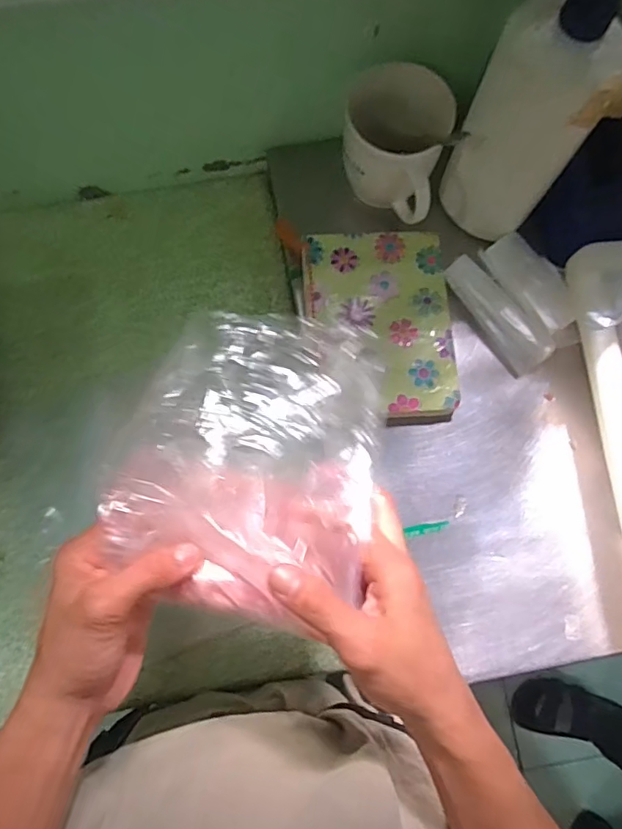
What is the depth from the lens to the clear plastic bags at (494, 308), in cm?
59.1
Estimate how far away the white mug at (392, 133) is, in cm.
56.4
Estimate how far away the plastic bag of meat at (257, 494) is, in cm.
38.6
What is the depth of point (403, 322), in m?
0.57
